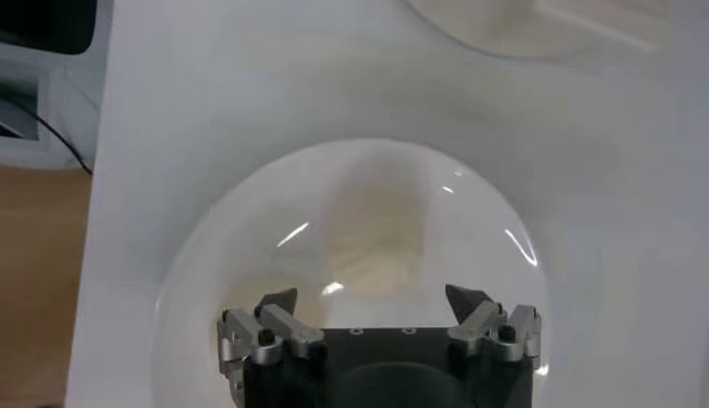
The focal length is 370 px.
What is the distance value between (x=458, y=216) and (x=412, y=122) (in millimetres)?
86

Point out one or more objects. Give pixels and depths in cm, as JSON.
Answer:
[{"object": "baozi", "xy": [377, 240], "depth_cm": 28.9}, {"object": "plate", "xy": [211, 277], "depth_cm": 25.5}]

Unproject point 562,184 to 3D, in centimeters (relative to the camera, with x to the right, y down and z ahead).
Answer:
(18.8, -2.4, 33.3)

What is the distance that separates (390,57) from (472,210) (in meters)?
0.14

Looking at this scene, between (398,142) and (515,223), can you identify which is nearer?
(398,142)

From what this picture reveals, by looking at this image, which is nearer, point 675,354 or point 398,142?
point 398,142

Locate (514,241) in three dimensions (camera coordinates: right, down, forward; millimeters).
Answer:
(130, 25, 301)

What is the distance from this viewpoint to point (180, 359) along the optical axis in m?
0.25

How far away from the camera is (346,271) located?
28.6cm

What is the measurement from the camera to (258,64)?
0.27 m

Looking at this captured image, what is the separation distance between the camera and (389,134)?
297 millimetres

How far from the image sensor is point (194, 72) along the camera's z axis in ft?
0.87

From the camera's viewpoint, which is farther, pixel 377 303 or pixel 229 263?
pixel 377 303

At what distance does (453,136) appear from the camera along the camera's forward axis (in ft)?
1.01

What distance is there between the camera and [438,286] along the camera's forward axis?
30.3 cm

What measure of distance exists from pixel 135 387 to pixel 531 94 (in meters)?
0.40

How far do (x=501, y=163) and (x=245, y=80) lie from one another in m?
0.22

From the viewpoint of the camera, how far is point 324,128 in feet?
0.94
